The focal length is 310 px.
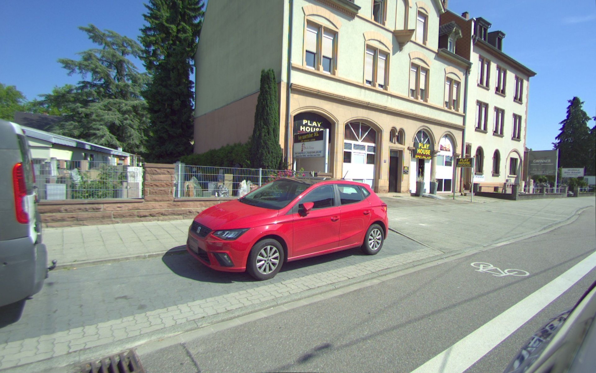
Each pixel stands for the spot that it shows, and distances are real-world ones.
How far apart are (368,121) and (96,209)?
43.9ft

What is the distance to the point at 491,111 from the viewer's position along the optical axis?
2484cm

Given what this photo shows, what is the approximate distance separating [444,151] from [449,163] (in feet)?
2.87

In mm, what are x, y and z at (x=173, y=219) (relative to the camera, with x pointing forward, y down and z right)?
(4462, 512, -1738)

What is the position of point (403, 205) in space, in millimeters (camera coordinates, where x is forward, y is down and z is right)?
(13578, 959, 4833)

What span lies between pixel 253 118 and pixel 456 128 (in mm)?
16224

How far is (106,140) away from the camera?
4234cm

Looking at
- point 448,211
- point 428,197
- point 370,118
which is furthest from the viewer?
point 428,197

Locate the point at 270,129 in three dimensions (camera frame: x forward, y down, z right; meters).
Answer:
(13.05, -2.19, -1.01)

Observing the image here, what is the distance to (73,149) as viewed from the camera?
22.3 metres

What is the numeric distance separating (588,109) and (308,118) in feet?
219

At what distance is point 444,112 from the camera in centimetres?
2080

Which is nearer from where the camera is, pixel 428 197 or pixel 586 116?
pixel 428 197

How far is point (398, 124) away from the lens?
17953 mm

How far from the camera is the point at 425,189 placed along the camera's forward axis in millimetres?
20153

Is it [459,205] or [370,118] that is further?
[370,118]

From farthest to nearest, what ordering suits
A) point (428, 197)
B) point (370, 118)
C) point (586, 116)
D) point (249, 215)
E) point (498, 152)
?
point (586, 116) → point (498, 152) → point (428, 197) → point (370, 118) → point (249, 215)

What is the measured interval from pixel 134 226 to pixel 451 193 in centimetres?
2072

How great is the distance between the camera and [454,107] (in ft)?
73.1

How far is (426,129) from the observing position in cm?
1975

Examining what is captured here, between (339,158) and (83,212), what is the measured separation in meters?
11.7

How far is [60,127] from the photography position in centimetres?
4631

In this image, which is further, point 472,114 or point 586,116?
point 586,116
